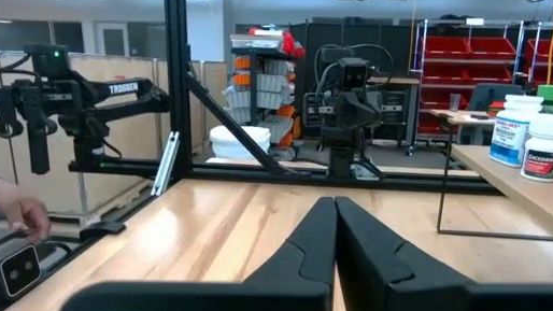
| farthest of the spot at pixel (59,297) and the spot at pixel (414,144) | The spot at pixel (414,144). |
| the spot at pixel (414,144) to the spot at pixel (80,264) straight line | 13 ft. |
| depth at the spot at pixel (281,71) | 10 ft. |
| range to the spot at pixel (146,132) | 10 ft. |
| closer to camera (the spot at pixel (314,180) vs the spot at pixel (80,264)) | The spot at pixel (80,264). |
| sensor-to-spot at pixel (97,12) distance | 16 ft. |
